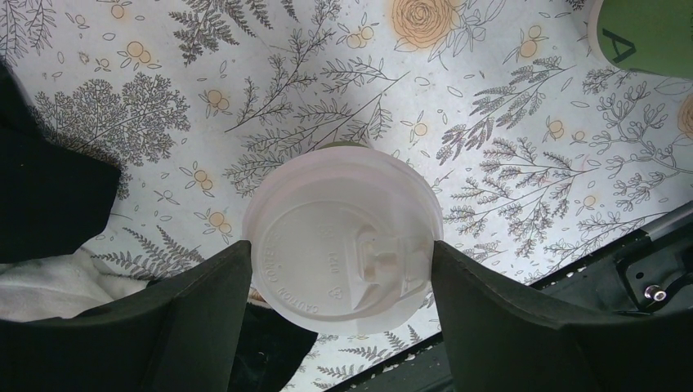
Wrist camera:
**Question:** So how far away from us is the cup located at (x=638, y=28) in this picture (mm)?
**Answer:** 187 mm

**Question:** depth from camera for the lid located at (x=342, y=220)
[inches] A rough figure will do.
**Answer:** 5 in

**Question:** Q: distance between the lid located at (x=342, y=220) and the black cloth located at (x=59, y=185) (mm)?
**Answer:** 216 mm

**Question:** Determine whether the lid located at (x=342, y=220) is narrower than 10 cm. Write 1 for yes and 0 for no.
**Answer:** 1

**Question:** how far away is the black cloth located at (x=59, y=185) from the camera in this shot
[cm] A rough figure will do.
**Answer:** 23 cm

